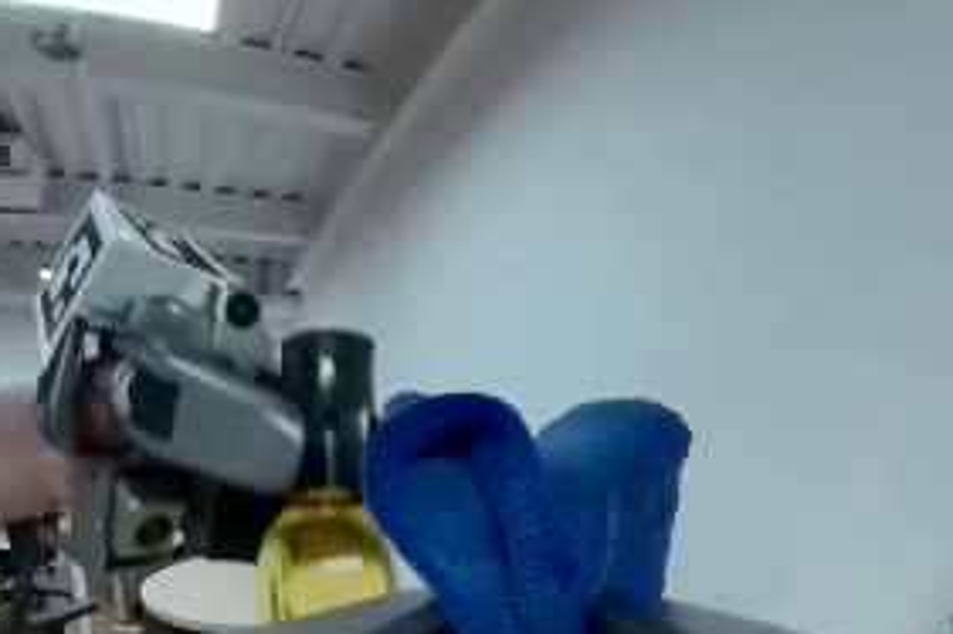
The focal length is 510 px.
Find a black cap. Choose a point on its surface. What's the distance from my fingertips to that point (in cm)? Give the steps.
Where the fingertips would meet: at (496, 580), depth ≈ 10.7 cm
Black cap: at (327, 364), depth ≈ 15.8 cm
Forward = object depth − fingertip depth = 15.8 − 10.7 = 5.1 cm
Right of the fingertips ≈ -5.8 cm
Down from the fingertips ≈ -4.5 cm
Straight-line distance = √(forward² + right² + down²) = √(5.1² + (-5.8)² + (-4.5)²) = 8.9 cm
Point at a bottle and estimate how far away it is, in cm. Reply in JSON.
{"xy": [327, 557], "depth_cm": 13.5}
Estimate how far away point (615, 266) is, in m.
1.21
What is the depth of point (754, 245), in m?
0.90
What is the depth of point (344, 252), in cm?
329.8
